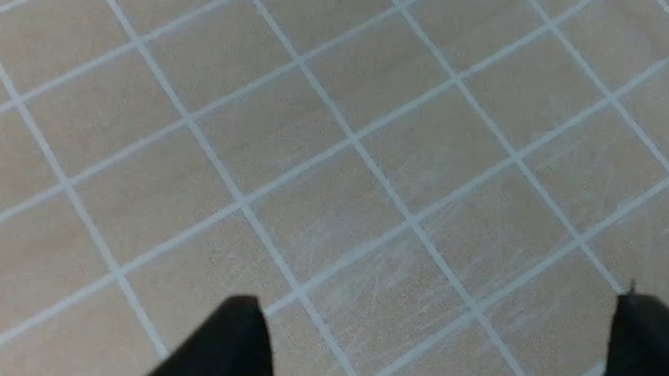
What is the direct line distance between the surface at (x=206, y=311) and the surface at (x=257, y=191) (meters)?
=> 0.047 m
How far from the camera would you say the surface at (x=31, y=247) is (meters)?
=> 0.333 m
Could you estimate how far the surface at (x=23, y=190) is from the camera (meters)?
=> 0.341 m
What depth would a depth sensor at the camera report for the surface at (x=416, y=283) (meters)?
=> 0.330 m
please estimate depth for the surface at (x=451, y=194)
Measure in meters.
=> 0.343 m
I'd like the distance from the camera to the surface at (x=206, y=311). Measure in meters.
=> 0.325 m
What's the camera depth reading for the surface at (x=257, y=191) (meters)?
=> 0.341 m
